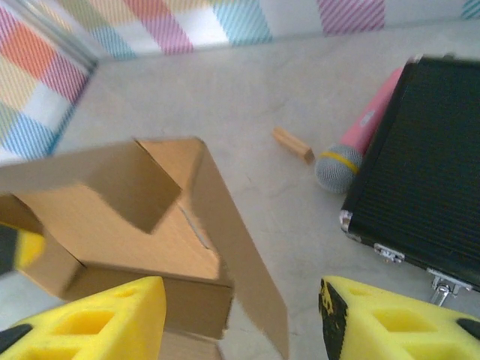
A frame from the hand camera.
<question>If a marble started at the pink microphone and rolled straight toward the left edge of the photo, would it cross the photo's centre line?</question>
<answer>yes</answer>
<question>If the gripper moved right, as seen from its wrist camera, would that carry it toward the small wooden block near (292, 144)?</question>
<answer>yes</answer>
